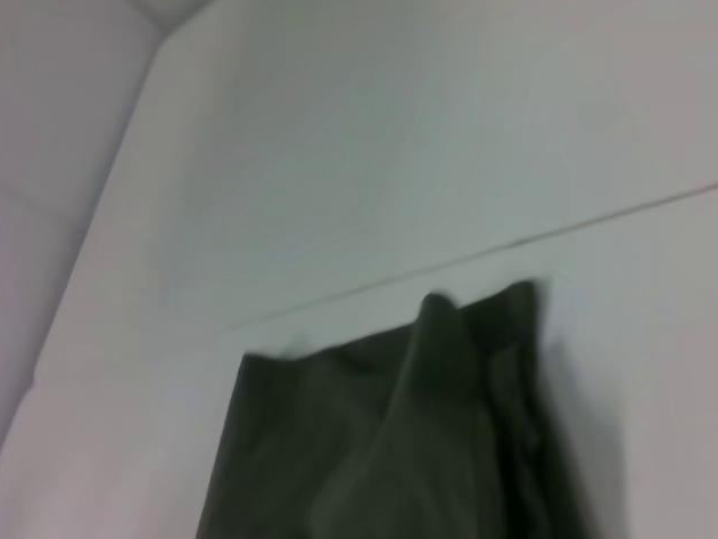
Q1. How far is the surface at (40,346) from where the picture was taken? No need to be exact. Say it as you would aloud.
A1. thirty-six inches

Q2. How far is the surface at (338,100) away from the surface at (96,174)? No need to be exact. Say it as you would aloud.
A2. twenty inches

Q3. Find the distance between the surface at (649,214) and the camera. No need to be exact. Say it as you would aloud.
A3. fifteen inches

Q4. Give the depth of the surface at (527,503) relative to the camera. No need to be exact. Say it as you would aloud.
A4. thirteen inches

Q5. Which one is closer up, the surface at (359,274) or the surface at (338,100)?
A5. the surface at (359,274)

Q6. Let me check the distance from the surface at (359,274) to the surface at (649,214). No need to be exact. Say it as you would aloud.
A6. nine inches

